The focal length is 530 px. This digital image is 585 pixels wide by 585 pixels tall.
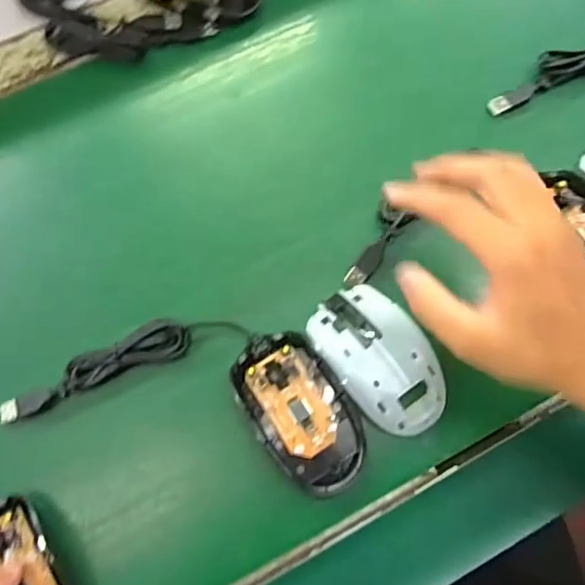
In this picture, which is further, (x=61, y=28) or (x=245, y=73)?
(x=245, y=73)

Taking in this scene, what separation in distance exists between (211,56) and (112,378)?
0.985ft

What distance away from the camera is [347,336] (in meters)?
0.341

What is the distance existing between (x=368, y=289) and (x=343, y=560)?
173 millimetres

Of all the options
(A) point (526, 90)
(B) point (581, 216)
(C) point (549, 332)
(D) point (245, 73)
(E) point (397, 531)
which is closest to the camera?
(C) point (549, 332)

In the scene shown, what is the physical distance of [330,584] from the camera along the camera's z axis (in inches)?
12.72

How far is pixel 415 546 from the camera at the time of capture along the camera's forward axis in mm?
335

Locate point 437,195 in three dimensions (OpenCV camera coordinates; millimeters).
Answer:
(76, -51, 281)

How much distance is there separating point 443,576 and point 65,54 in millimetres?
470

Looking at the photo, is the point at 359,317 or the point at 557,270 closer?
the point at 557,270

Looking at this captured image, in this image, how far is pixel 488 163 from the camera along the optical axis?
0.291 m

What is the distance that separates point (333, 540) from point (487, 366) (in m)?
0.149

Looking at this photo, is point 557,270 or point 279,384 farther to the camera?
point 279,384

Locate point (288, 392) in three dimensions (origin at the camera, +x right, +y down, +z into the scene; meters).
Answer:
(-0.003, 0.065, 0.345)

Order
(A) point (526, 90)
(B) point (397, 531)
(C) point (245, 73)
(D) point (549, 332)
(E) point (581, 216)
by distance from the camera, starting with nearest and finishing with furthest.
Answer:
(D) point (549, 332) → (B) point (397, 531) → (E) point (581, 216) → (A) point (526, 90) → (C) point (245, 73)

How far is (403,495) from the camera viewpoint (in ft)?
1.098

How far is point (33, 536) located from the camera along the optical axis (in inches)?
12.44

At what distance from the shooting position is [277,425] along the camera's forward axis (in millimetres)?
338

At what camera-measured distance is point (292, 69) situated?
0.589 m

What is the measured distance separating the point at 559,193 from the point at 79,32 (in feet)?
1.284

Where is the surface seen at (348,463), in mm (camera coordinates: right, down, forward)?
(35, 107, 335)

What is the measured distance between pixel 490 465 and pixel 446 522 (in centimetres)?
4.6

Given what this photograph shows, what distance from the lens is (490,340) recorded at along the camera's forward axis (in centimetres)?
26.5
